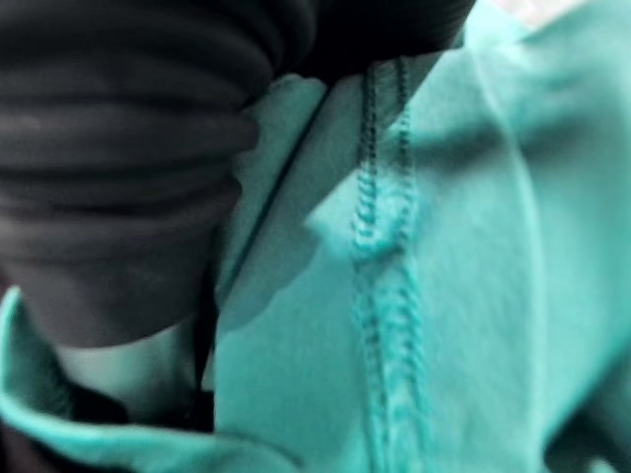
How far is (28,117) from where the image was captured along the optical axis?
0.075 meters

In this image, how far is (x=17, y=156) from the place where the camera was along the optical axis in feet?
0.256

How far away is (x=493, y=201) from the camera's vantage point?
9.2 cm

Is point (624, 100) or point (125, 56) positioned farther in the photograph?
point (624, 100)

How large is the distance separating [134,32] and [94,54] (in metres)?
0.011

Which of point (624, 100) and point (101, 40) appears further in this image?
point (624, 100)

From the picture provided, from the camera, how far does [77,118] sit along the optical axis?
0.076m

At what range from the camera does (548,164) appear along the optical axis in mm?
82

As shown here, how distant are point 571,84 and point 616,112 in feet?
0.057

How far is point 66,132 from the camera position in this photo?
77mm

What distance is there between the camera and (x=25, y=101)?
0.074 m

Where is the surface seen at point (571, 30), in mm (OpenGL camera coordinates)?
(77, 63, -87)

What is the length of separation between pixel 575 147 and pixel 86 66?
0.124m

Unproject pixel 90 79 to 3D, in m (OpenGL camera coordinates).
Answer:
(-0.050, 0.040, -0.073)

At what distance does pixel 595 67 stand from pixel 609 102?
1.4 centimetres

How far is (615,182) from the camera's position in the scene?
0.099m
